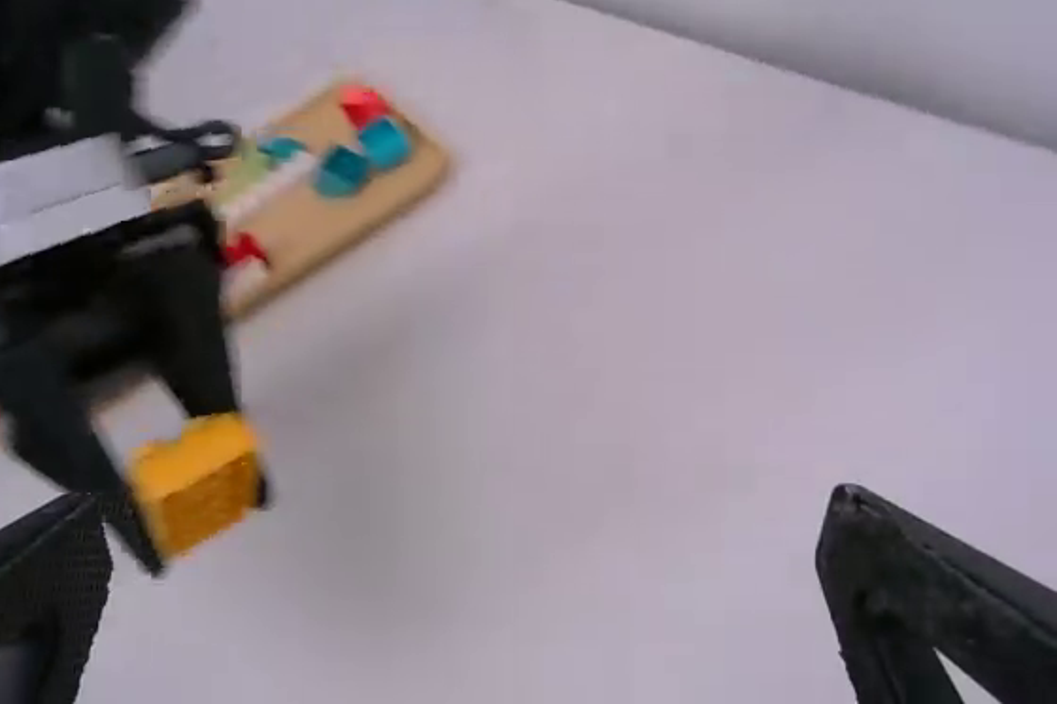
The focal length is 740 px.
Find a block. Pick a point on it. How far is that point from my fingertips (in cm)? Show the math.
Where the fingertips would meet: at (460, 531), depth ≈ 9.5 cm
Block: at (384, 138), depth ≈ 57.7 cm
Ahead = object depth - fingertip depth = 57.7 - 9.5 = 48.2 cm
Right of the fingertips ≈ -5.6 cm
Down from the fingertips ≈ -12.9 cm
Straight-line distance = √(ahead² + right² + down²) = √(48.2² + (-5.6)² + (-12.9)²) = 50.2 cm
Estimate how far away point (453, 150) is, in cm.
56.9
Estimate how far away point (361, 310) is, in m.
0.465
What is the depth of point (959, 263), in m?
0.313
